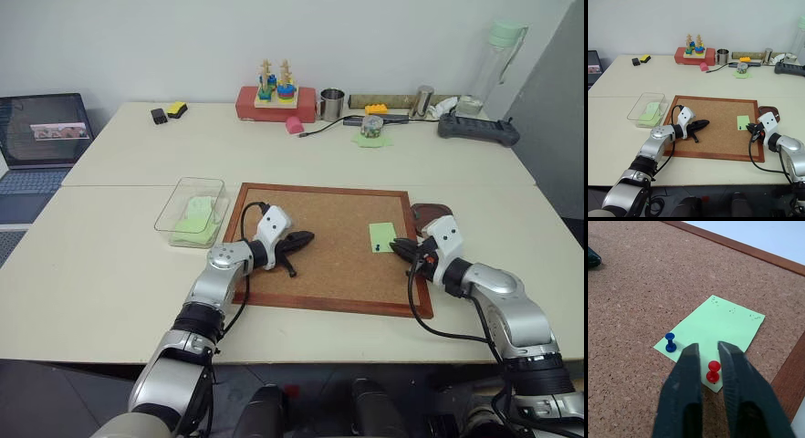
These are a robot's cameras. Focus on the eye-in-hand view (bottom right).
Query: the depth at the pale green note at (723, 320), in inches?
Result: approximately 5.6 inches
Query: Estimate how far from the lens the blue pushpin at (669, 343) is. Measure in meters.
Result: approximately 0.119 meters
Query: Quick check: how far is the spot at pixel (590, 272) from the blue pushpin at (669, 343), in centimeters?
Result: approximately 13.1 centimeters
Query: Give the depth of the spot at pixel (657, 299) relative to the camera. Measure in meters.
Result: approximately 0.156 meters
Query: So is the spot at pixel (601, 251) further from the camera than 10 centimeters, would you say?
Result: yes
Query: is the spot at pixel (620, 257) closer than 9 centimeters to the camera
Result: no
